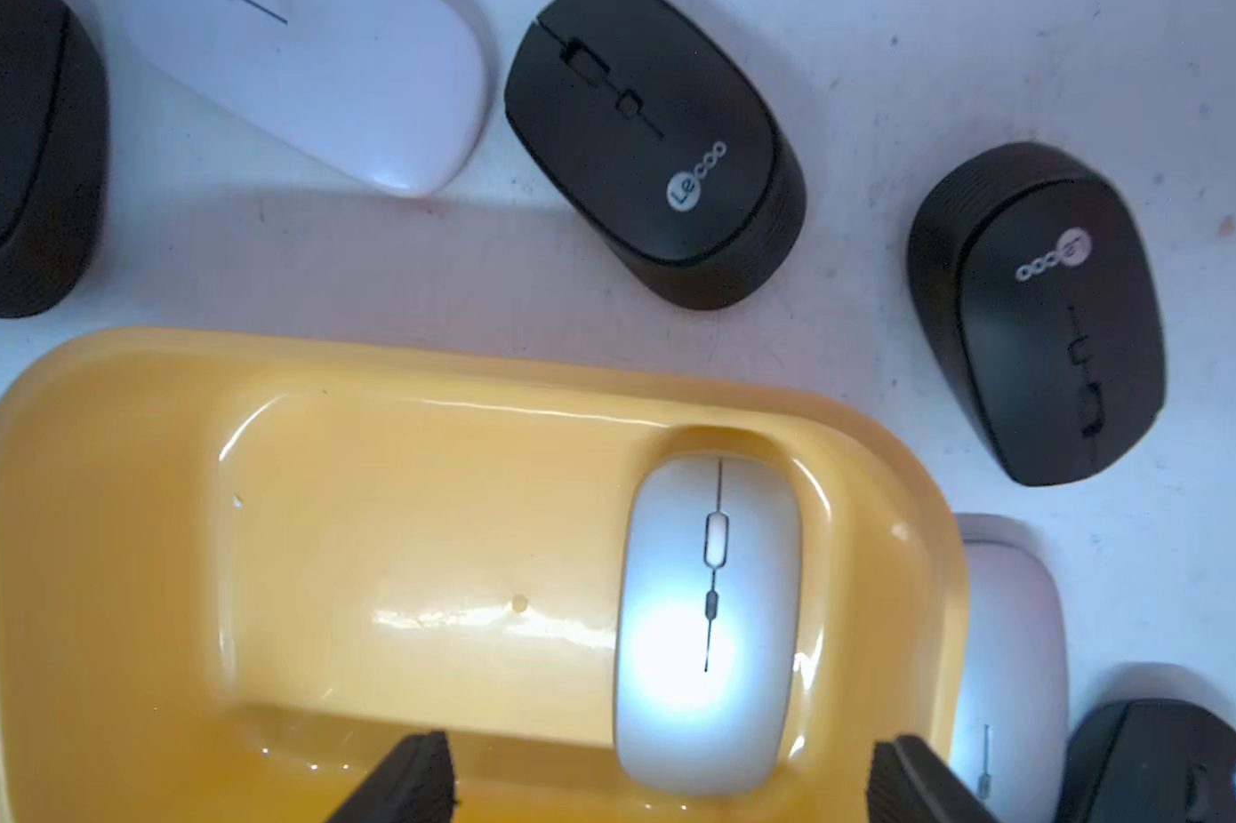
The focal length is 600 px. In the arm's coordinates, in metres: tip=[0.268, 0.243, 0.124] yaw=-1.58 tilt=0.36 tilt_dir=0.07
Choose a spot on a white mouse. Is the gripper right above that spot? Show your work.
White mouse: pixel (704, 667)
Going straight down, the gripper lands at: (688, 574)
Gap right in the image ~ 0.005 m
Gap up in the image ~ -0.028 m
Image right, in the arm's axes = (cos(yaw), sin(yaw)) = (cos(-1.58), sin(-1.58)) = (-0.009, -1.000)
Image up, in the arm's axes = (-sin(yaw), cos(yaw)) = (1.000, -0.009)
Move = gap right * image right + gap up * image up = 0.005 * (-0.009, -1.000) + (-0.028) * (1.000, -0.009) = (-0.028, -0.005) m
Goal = tip + move = (0.268, 0.243) + (-0.028, -0.005) = (0.240, 0.238) m
Length of the move = sqrt((-0.028)**2 + (-0.005)**2) = 0.028 m
Lined up (within 0.02 m)? 0.028 >= 0.02, so no
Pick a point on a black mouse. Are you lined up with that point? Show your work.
Black mouse: pixel (639, 115)
Going straight down, the gripper lands at: (688, 574)
Gap right in the image ~ -0.015 m
Gap up in the image ~ 0.124 m
Image right, in the arm's axes = (cos(yaw), sin(yaw)) = (cos(-1.58), sin(-1.58)) = (-0.009, -1.000)
Image up, in the arm's axes = (-sin(yaw), cos(yaw)) = (1.000, -0.009)
Move = gap right * image right + gap up * image up = -0.015 * (-0.009, -1.000) + 0.124 * (1.000, -0.009) = (0.124, 0.014) m
Goal = tip + move = (0.268, 0.243) + (0.124, 0.014) = (0.392, 0.257) m
Length of the move = sqrt(0.124**2 + 0.014**2) = 0.125 m
Lined up (within 0.02 m)? 0.125 >= 0.02, so no
